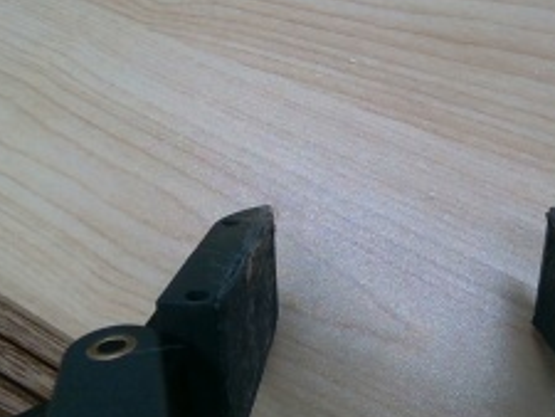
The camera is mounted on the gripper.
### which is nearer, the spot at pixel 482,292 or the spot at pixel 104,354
spot at pixel 104,354

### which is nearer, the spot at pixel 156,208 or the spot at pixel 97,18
spot at pixel 156,208

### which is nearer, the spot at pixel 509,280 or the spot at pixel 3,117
spot at pixel 509,280

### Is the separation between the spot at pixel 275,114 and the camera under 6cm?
no

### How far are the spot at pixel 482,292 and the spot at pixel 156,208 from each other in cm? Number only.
7.4

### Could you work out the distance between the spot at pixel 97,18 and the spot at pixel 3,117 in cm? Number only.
3.9

